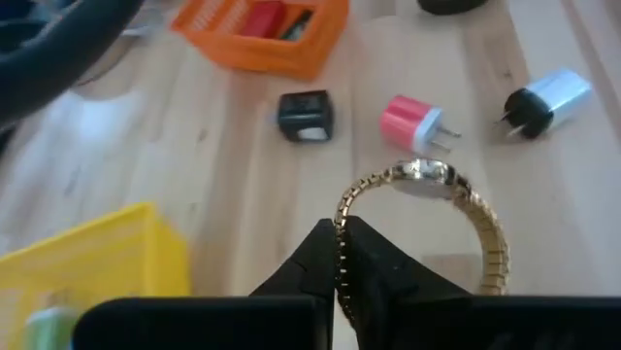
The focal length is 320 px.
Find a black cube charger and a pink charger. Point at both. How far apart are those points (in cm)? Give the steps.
Black cube charger: at (306, 115), depth ~ 23.7 cm
Pink charger: at (412, 123), depth ~ 21.0 cm
Difference in the image plane ~ 7.3 cm
Depth difference = 23.7 - 21.0 = 2.7 cm
Distance = sqrt(difference in the image plane**2 + depth difference**2) = sqrt(7.3**2 + 2.7**2) = 7.8 cm
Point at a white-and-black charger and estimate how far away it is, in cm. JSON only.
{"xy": [548, 97], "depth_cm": 19.0}
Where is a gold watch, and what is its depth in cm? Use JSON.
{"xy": [425, 175], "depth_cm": 10.3}
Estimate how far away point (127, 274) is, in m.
0.26
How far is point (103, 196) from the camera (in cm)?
30.9
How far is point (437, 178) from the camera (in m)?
0.10
